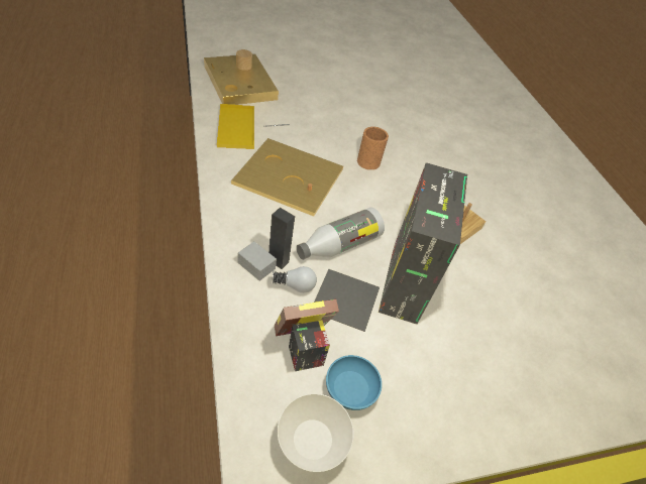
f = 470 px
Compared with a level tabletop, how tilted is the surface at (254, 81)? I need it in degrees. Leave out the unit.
1

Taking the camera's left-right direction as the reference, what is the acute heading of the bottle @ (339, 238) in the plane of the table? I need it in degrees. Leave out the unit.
33

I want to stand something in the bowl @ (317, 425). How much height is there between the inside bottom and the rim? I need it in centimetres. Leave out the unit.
3.5

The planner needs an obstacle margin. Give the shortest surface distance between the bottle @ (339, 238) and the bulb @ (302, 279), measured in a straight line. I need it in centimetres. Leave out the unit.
2.1

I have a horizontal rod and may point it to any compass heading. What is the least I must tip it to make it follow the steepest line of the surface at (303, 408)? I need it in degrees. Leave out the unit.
54

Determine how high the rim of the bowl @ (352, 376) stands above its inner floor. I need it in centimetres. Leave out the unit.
2.4

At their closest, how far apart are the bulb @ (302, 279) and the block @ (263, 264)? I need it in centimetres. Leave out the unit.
1.2

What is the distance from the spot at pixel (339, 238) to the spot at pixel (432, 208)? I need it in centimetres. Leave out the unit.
21.2

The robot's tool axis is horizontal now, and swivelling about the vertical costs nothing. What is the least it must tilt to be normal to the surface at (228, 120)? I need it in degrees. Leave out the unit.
90

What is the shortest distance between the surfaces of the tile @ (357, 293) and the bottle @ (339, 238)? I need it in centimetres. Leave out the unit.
2.1

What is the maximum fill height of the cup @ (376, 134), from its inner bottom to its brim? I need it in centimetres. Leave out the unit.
7.5

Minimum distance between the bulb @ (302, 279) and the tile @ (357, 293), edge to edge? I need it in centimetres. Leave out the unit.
1.3

